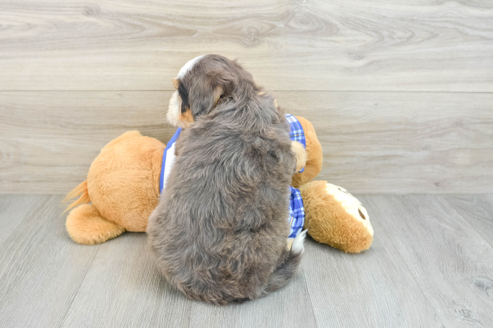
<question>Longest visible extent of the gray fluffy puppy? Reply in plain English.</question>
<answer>My estimate is 10.8 inches.</answer>
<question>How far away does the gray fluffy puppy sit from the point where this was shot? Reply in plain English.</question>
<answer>Roughly 19.6 inches.</answer>
